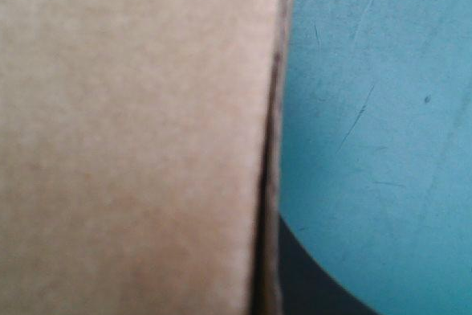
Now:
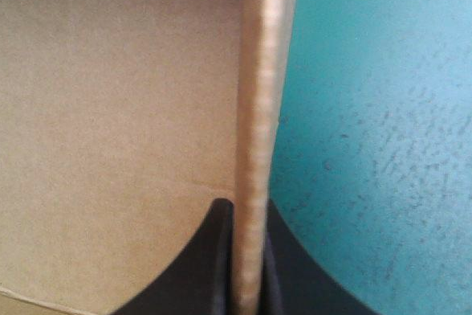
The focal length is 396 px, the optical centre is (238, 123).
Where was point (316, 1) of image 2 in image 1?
out of view
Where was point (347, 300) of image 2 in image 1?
on the gripper
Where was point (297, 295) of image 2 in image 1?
on the gripper
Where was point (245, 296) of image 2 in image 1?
moved
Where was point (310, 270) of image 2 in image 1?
on the gripper
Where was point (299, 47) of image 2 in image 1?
out of view
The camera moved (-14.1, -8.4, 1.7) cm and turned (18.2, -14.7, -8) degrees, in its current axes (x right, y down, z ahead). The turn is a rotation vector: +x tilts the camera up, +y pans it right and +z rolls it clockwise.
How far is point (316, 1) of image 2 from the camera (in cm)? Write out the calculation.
Match in image 1: out of view, so can't triangulate
Depth by eye ~ 32.6 cm
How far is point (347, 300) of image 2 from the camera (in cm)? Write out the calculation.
Match in image 1: it moves with the camera, so can't triangulate
Depth by eye ~ 7.0 cm
